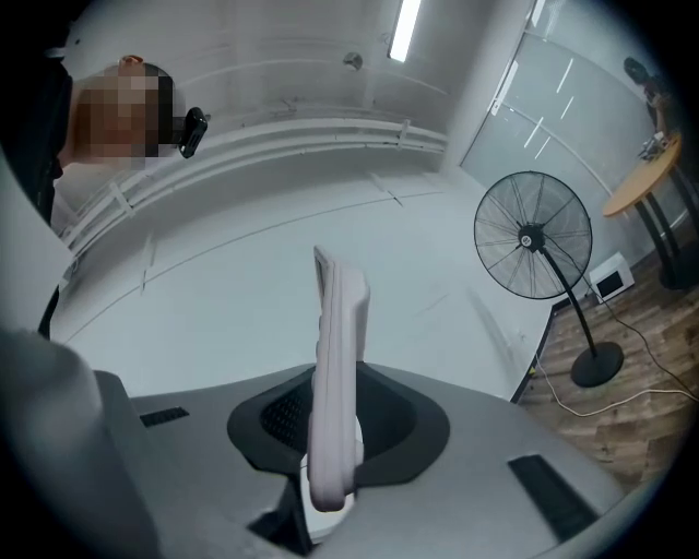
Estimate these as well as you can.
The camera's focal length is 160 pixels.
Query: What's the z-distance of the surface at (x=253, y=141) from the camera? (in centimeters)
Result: 102.0 cm
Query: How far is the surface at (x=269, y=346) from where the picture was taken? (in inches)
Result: 31.9 in
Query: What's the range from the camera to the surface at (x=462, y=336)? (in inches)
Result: 37.5 in
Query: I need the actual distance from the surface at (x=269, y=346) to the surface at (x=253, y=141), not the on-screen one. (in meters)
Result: 1.569 m
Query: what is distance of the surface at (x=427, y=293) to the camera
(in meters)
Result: 1.082 m
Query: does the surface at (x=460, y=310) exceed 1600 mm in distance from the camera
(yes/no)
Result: no
